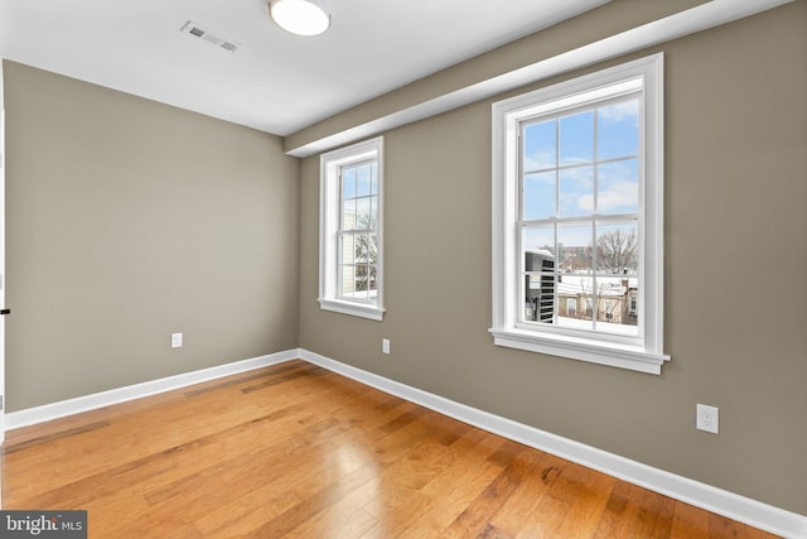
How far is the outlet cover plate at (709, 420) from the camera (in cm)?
183.0
